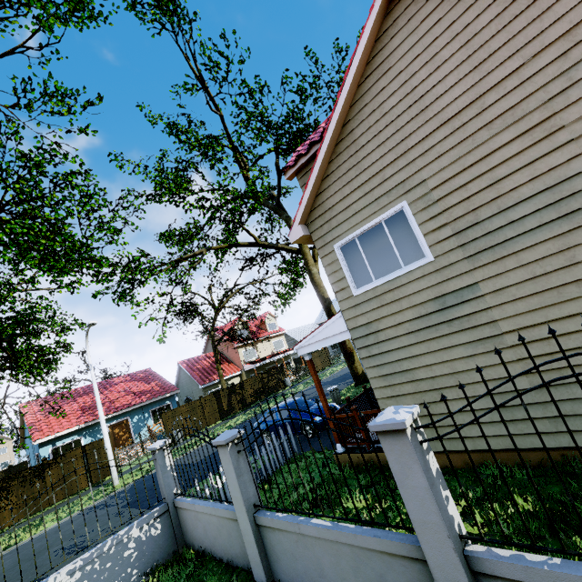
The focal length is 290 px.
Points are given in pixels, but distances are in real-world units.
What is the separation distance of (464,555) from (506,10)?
7.68m

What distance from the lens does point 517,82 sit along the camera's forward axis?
479cm

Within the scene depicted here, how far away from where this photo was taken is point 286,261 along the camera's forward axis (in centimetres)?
2466

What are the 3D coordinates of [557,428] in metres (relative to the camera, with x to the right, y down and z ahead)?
(4.44, 2.29, 4.84)

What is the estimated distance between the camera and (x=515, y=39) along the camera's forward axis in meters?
4.77

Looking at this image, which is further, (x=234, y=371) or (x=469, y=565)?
(x=234, y=371)

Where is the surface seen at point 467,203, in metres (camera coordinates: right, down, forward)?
(3.29, -1.63, 5.41)

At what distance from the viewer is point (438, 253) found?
5.80m

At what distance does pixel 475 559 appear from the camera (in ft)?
8.87

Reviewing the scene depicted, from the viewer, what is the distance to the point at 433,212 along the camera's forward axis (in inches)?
229

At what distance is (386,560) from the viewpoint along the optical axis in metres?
3.34

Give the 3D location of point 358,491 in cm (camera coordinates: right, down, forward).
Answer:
(143, 424, 616)

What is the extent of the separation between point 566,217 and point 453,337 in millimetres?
2644

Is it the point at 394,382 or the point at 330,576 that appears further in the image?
the point at 394,382

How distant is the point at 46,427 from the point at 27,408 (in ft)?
13.2

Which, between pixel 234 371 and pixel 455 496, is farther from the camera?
pixel 234 371

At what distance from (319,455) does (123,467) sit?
17.7 m

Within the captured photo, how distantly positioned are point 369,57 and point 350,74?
525 millimetres

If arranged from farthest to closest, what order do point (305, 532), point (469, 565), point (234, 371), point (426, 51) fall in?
1. point (234, 371)
2. point (426, 51)
3. point (305, 532)
4. point (469, 565)

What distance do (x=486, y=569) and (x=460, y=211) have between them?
514cm

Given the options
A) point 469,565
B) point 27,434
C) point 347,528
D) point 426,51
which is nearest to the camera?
point 469,565

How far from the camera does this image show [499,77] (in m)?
4.93

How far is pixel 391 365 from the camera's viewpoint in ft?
21.9
